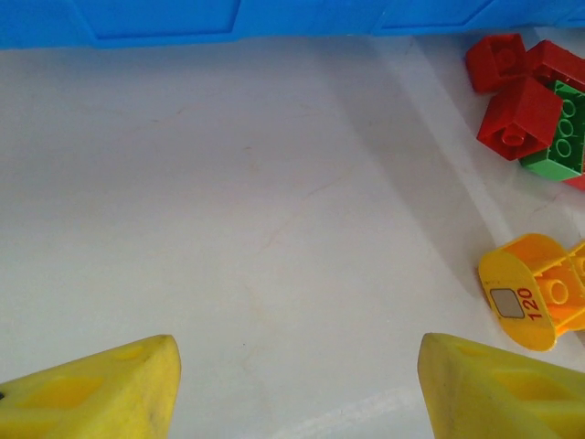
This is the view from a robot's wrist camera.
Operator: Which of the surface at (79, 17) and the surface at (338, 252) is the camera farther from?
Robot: surface at (338, 252)
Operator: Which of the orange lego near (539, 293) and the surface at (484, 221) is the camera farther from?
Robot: surface at (484, 221)
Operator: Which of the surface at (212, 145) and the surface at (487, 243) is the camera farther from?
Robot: surface at (487, 243)
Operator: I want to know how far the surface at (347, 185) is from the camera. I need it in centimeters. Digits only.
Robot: 22.0
